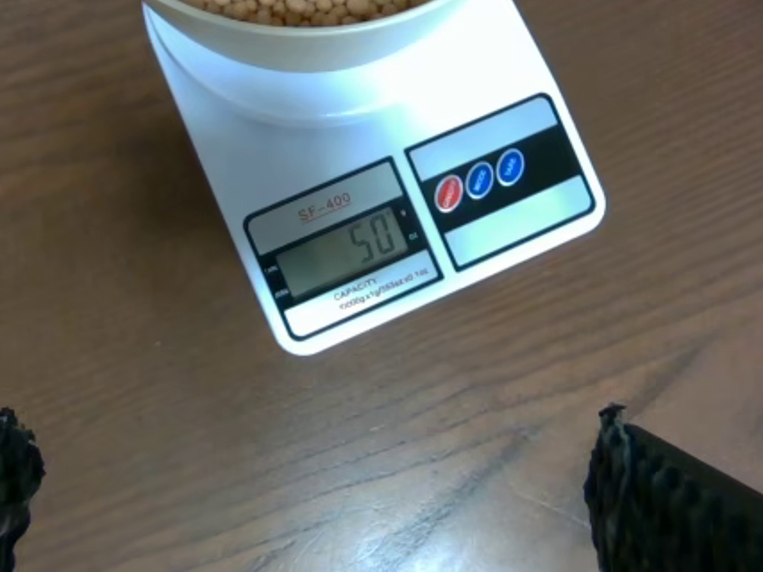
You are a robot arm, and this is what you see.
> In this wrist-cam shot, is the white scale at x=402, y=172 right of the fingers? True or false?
true
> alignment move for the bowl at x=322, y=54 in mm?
2 mm right, then 47 mm up
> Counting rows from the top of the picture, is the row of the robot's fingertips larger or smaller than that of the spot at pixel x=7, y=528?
smaller
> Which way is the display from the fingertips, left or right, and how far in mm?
21 mm right
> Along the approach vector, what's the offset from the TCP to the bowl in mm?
119 mm
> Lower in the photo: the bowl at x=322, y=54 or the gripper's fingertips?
the gripper's fingertips
